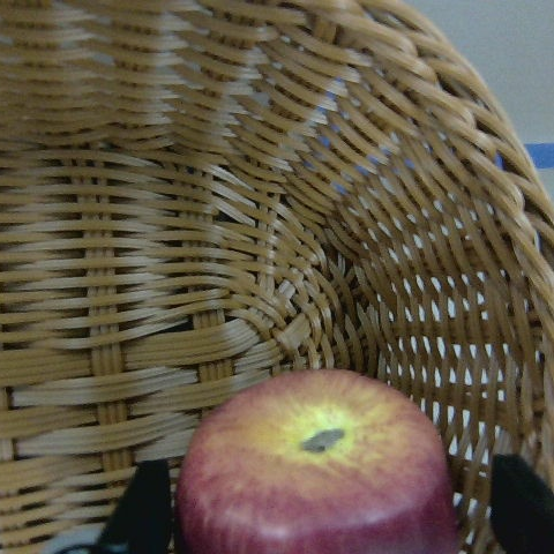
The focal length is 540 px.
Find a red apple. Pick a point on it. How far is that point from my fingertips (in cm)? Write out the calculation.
Where the fingertips would meet: pixel (326, 470), depth ≈ 16.0 cm
Red apple: pixel (316, 462), depth ≈ 13.5 cm
Forward = object depth - fingertip depth = 13.5 - 16.0 = -2.5 cm
Right of the fingertips ≈ -0.4 cm
Down from the fingertips ≈ -1.1 cm
Straight-line distance = √(forward² + right² + down²) = √((-2.5)² + (-0.4)² + (-1.1)²) = 2.8 cm
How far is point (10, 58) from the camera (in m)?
0.136
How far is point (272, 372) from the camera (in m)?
0.185
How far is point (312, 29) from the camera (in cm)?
13.0
